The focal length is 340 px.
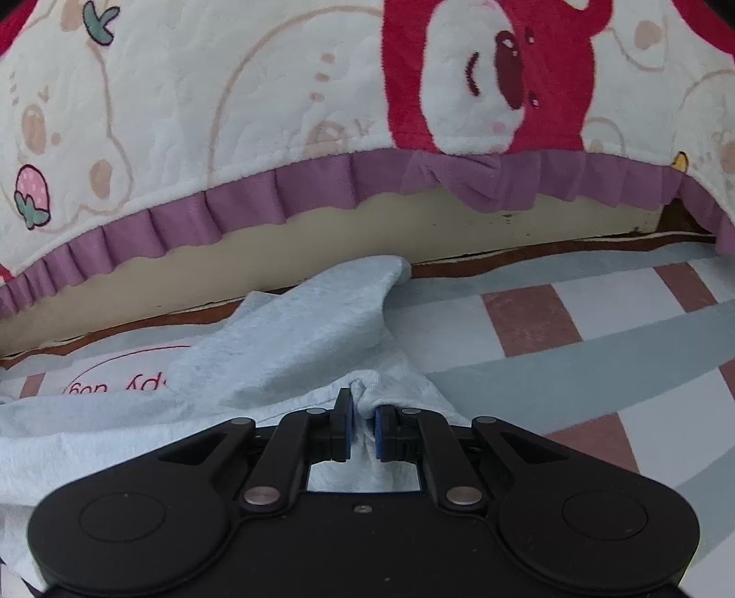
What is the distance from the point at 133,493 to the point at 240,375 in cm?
17.6

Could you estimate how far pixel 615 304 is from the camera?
241 millimetres

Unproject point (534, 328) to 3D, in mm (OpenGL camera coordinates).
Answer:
(134, -8, -245)

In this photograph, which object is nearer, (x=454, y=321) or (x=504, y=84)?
(x=504, y=84)

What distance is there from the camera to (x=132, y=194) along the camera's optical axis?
22.8 centimetres

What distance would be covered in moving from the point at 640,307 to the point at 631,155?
137 mm

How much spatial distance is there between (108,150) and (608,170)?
0.415 meters

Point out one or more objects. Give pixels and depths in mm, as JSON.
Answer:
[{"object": "quilt", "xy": [230, 92], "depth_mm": 184}, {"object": "checked sheet", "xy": [528, 318], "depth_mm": 252}]

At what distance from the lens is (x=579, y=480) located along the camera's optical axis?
5.4cm

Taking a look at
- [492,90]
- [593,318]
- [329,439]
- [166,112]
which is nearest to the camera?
[329,439]

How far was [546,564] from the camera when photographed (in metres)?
0.036

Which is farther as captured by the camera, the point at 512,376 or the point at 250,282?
the point at 250,282

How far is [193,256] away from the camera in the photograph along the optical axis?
0.934ft

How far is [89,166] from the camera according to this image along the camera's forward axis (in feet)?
0.658

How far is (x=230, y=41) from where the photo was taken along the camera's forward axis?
0.157 meters

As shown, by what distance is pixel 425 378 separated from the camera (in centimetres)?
22.6

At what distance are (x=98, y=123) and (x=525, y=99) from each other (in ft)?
1.008

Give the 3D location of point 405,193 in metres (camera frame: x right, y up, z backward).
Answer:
(0.032, 0.089, -0.237)
